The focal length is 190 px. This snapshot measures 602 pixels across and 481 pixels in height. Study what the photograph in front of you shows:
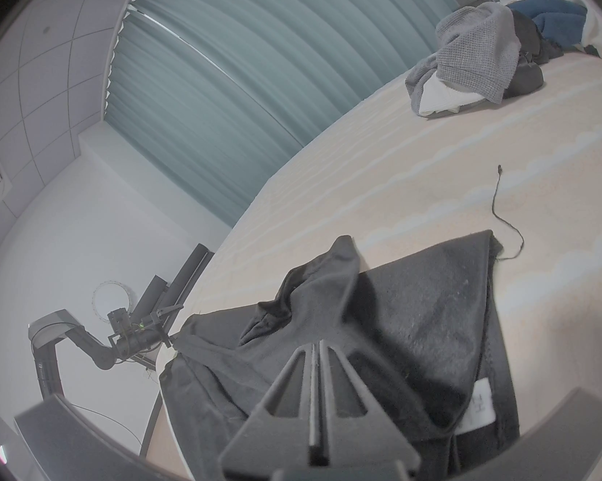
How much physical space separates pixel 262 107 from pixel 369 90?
84.2cm

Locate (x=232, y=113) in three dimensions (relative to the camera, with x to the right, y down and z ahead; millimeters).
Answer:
(-621, -1128, 1446)

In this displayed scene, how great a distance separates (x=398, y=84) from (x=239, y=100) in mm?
1332

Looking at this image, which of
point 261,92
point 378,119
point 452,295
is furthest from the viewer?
point 261,92

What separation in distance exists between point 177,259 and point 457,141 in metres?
2.596

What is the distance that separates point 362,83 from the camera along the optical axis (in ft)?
3.394

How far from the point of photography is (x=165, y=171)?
205.7 cm

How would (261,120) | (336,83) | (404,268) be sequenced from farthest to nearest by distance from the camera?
(261,120)
(336,83)
(404,268)

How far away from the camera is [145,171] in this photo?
6.362 feet

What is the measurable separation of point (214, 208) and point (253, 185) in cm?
78.0

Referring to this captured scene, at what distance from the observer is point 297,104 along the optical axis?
1.276m

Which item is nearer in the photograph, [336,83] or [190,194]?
[336,83]

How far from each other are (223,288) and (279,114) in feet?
4.807

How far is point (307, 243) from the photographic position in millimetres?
253

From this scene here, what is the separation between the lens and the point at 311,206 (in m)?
0.336

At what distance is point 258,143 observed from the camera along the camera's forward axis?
1.619 meters

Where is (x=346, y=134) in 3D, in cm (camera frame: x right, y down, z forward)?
(14.0, -33.5, 53.9)

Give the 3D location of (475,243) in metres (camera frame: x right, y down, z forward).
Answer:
(0.100, 0.001, 0.083)

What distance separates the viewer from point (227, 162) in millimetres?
1864

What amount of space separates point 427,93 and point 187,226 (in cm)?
258.9

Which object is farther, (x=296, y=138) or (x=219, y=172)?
(x=219, y=172)

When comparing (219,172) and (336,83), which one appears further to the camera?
(219,172)

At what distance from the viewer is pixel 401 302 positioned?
0.307ft
